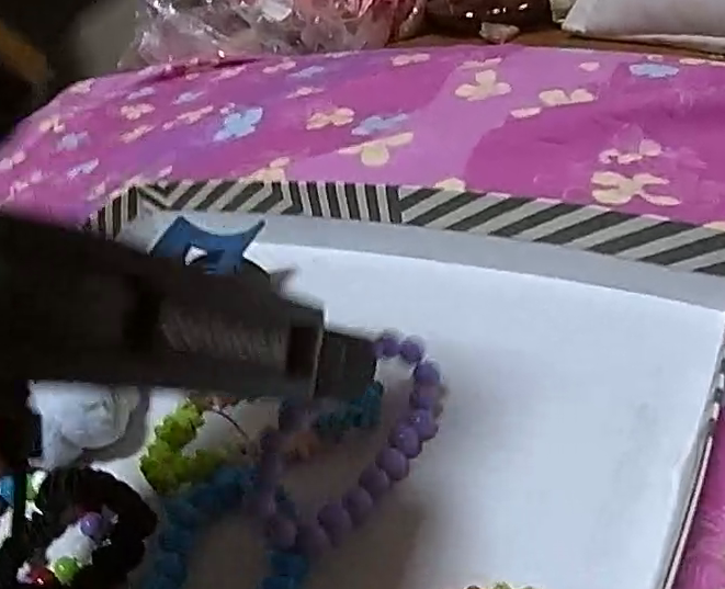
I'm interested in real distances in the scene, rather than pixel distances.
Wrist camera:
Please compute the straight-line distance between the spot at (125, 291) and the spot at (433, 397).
The distance is about 15.5 centimeters.
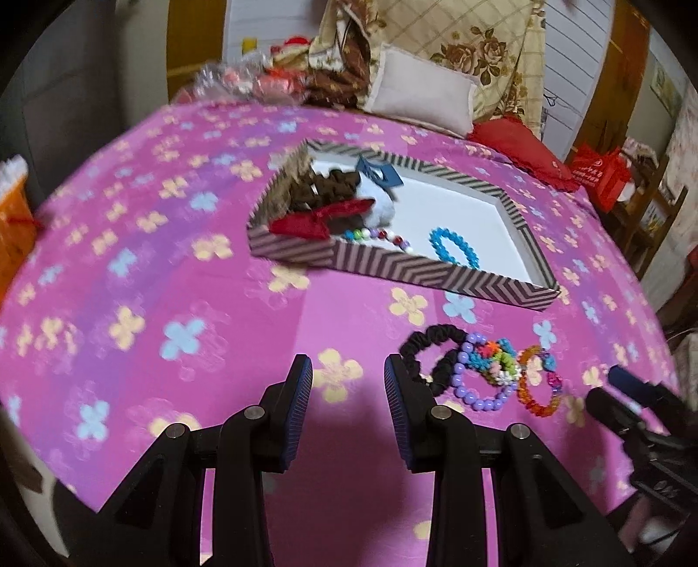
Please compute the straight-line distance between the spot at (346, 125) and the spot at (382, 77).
The distance is about 46.5 centimeters.
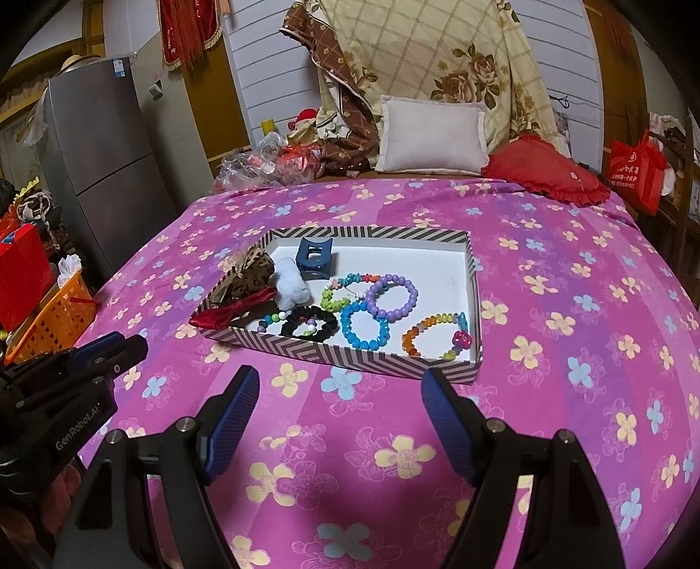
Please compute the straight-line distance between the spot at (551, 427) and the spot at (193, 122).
The distance is about 186.4 centimeters.
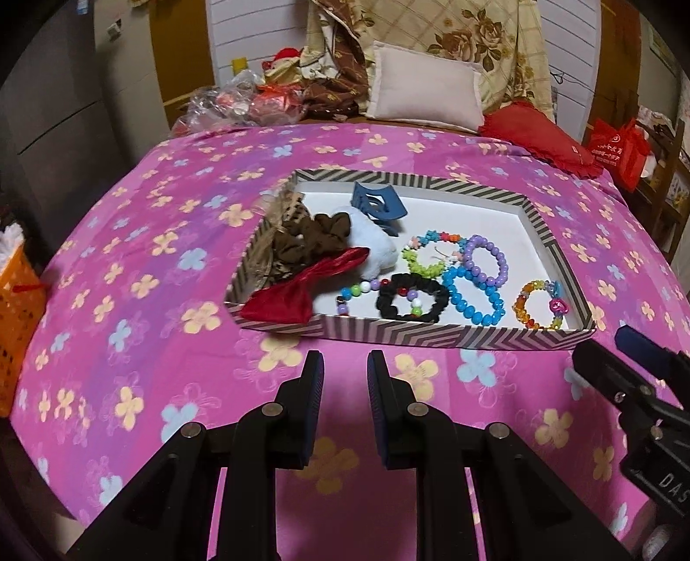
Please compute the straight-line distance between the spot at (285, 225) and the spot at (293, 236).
The distance is about 1.6 centimeters.
